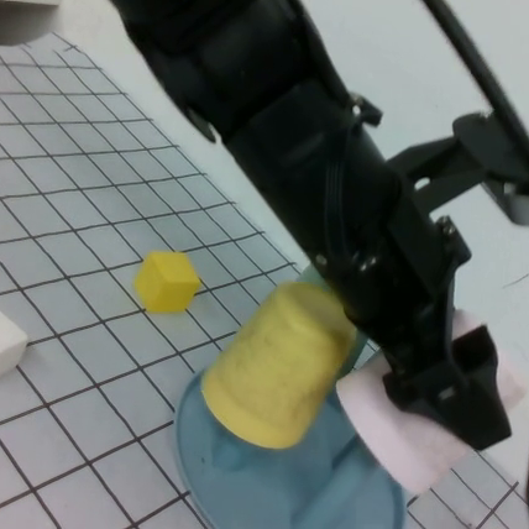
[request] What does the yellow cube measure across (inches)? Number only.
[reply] 1.9
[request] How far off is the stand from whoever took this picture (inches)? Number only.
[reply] 17.6
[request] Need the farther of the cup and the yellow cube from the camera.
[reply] yellow cube
